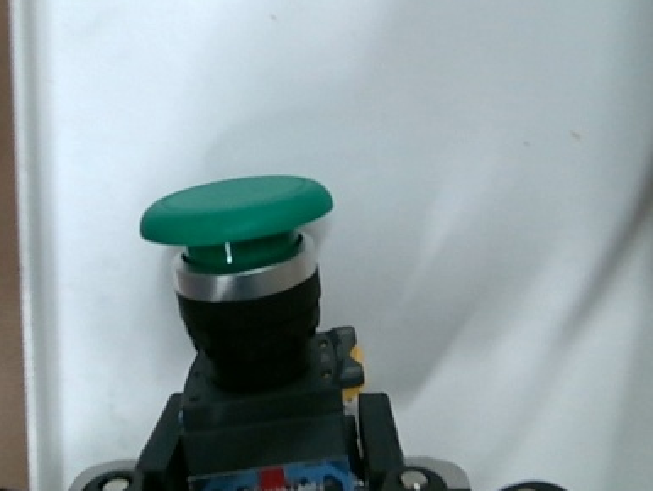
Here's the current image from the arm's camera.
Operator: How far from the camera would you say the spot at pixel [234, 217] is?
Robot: 136mm
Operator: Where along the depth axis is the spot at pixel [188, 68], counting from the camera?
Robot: 205mm
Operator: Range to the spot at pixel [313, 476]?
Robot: 130mm
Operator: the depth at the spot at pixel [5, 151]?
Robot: 237mm
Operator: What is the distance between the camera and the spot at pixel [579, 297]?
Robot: 232mm
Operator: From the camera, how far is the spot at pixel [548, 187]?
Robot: 220mm
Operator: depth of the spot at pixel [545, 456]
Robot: 250mm
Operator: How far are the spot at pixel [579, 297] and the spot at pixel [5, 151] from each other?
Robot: 213mm
